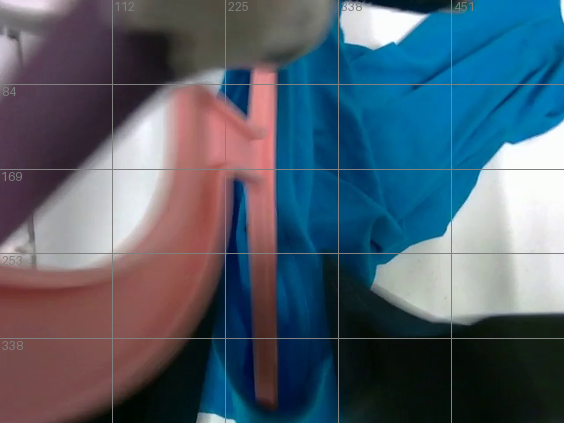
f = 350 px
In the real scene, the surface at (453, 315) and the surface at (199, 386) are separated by 337 millimeters, point to point.
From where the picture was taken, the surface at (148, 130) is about 295 millimeters away.
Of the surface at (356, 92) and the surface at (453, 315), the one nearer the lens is the surface at (356, 92).
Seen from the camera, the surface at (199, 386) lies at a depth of 95 millimeters.
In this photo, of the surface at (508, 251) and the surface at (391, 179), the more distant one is the surface at (508, 251).
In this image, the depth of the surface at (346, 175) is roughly 287 millimeters.
